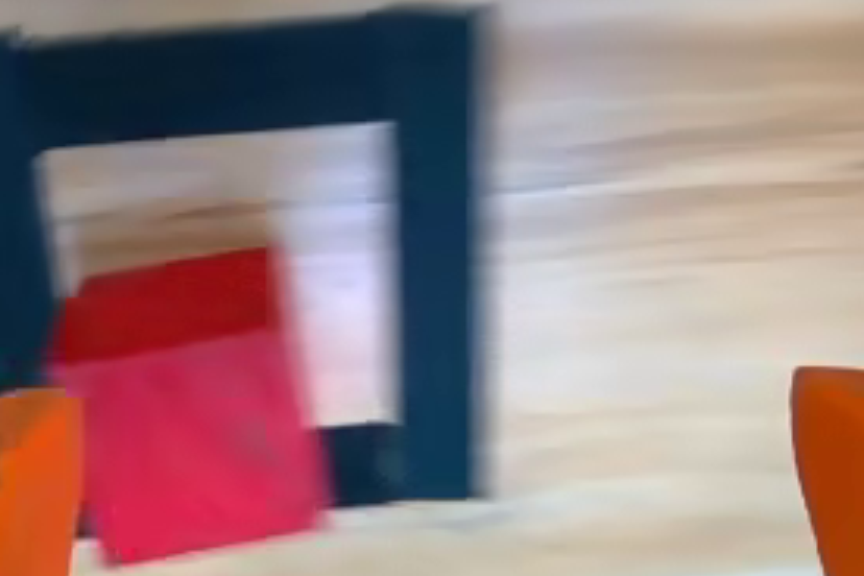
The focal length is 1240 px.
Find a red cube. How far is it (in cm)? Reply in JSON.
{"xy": [173, 361], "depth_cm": 19.5}
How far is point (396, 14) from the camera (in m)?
0.219
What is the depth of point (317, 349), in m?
0.244
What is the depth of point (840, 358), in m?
0.258
